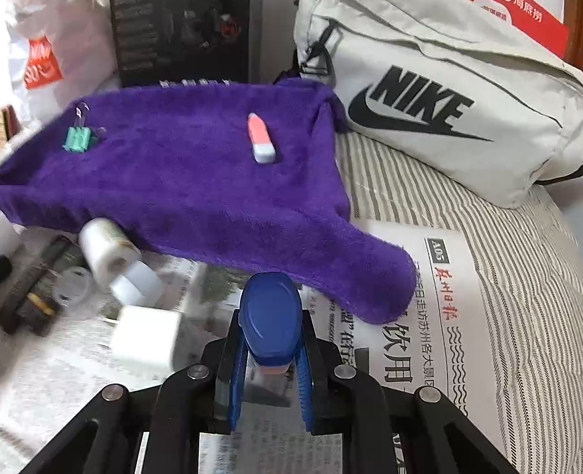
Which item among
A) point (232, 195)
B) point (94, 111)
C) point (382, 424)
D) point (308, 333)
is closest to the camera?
point (382, 424)

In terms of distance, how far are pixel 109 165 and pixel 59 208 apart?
8.6 cm

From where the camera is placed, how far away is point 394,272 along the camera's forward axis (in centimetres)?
12.7

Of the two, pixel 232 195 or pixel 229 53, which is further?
pixel 229 53

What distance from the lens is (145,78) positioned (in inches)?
12.96

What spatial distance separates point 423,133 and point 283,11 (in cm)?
29.5

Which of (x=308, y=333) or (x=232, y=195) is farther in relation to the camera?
(x=232, y=195)

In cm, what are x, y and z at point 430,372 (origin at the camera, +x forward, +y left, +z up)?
(11.8, -7.3, -6.8)

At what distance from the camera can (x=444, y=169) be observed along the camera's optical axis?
0.246 m

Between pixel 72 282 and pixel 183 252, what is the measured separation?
69 mm

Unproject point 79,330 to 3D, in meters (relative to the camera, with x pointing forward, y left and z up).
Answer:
(0.115, 0.116, -0.051)

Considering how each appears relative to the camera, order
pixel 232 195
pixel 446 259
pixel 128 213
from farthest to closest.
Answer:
1. pixel 232 195
2. pixel 446 259
3. pixel 128 213

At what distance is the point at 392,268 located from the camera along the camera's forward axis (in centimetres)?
12.7

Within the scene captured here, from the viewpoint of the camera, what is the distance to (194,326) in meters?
0.129

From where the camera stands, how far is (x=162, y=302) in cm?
13.6

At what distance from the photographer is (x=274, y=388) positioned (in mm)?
112

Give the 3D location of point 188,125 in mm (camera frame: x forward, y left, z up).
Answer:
(266, 107, 120)

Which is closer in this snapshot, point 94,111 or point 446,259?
point 446,259

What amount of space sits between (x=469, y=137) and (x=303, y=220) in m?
0.195

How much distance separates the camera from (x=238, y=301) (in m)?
0.141

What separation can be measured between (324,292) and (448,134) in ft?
0.634

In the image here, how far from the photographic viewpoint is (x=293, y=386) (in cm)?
11.4

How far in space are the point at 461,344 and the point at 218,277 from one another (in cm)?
14.3
